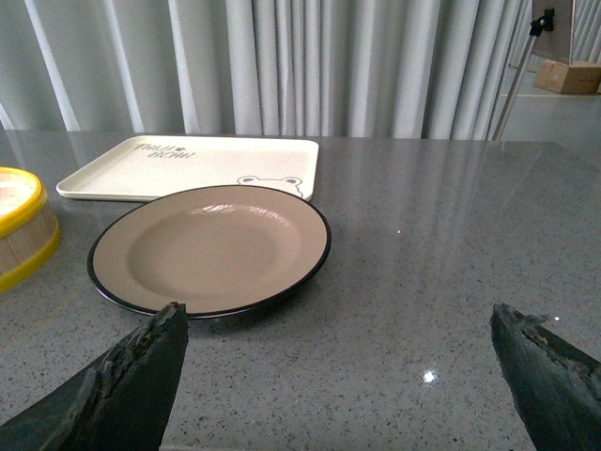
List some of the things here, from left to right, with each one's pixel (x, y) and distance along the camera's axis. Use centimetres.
- yellow round container: [29, 229]; 37.5 cm
- white rectangular tray: [139, 168]; 62.8 cm
- brown plate: [218, 251]; 38.2 cm
- grey curtain: [414, 69]; 72.2 cm

